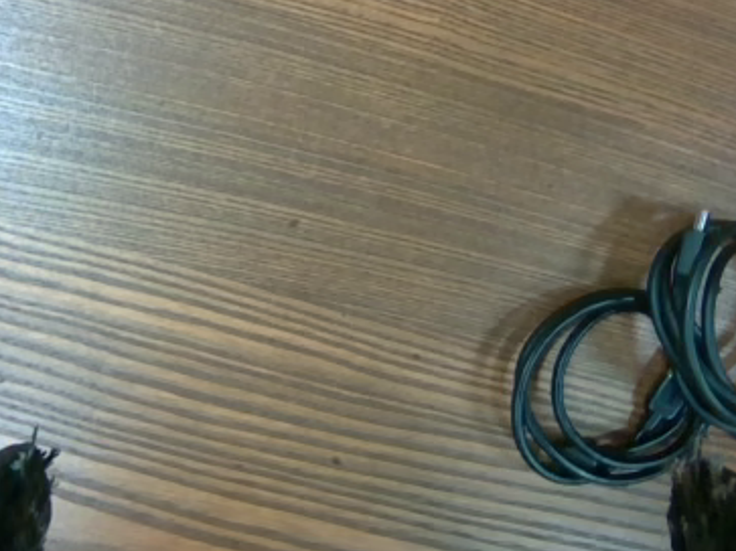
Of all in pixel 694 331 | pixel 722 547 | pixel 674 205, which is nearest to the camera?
pixel 722 547

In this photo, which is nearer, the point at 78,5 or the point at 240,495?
the point at 78,5

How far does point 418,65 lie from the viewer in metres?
0.295

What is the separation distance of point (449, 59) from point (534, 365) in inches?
5.73

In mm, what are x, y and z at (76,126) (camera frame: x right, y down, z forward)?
(-123, -63, 274)

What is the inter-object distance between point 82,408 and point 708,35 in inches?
13.36

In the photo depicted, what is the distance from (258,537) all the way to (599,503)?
16.5 centimetres

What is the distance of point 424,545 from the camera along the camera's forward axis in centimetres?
31.3

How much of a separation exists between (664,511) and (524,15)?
0.829 feet

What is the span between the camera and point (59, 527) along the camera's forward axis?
28.6cm

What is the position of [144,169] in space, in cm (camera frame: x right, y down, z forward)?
(-9.5, -4.6, 28.0)

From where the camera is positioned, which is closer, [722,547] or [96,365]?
[722,547]

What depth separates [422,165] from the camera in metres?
0.298

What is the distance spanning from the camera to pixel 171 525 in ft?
0.962

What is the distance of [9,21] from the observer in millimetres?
267

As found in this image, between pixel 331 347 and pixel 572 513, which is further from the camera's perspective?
pixel 572 513

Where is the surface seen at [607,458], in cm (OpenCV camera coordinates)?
(11.2, 8.6, 31.0)

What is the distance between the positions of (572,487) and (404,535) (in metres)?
0.085

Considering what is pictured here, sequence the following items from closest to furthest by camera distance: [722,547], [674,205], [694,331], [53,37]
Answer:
[722,547] → [53,37] → [694,331] → [674,205]

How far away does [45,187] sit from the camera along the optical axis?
27.4cm

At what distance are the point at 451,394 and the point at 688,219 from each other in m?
0.145

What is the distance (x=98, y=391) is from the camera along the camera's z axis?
284 millimetres

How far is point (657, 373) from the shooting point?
1.064 ft
